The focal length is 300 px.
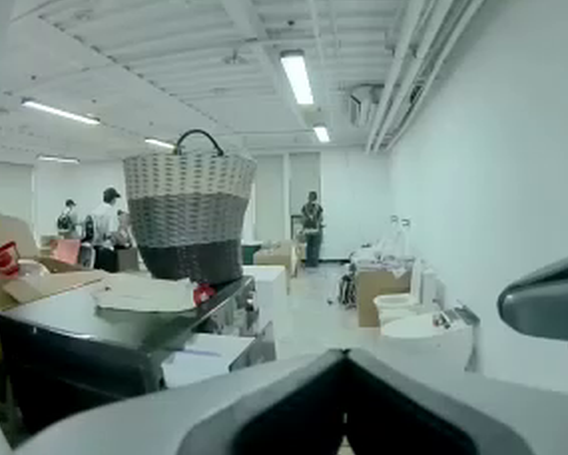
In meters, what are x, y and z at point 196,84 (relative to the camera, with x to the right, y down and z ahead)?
(-1.163, -1.790, 3.578)

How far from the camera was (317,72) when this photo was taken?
9.661 ft

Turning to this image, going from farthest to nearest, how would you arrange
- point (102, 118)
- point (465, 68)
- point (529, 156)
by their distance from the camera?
1. point (102, 118)
2. point (465, 68)
3. point (529, 156)

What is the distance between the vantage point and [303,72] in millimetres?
2370

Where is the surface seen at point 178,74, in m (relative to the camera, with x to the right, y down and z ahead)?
(-1.299, -1.770, 3.268)

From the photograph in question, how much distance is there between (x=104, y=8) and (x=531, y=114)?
9.911ft

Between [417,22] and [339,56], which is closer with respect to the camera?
[417,22]

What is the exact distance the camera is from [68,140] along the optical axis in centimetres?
445.4

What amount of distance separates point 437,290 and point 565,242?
1771mm

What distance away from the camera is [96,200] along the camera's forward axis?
4499 mm

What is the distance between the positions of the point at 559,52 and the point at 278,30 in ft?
7.064

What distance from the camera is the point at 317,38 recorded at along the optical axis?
1998mm

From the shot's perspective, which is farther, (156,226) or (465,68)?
(465,68)

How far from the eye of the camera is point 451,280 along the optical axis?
7.578 feet

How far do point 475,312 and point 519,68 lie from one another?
160.9 cm

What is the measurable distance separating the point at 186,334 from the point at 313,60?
2.817m

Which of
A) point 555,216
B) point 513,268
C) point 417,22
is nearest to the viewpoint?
point 555,216

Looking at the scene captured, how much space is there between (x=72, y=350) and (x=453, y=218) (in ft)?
8.268

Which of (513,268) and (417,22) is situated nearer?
(513,268)

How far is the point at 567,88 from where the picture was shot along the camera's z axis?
797 mm

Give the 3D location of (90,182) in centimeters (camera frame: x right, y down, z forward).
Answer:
(-312.3, -66.4, 450.1)

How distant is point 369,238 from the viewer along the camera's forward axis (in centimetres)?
454.0

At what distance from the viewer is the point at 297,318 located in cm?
346.5
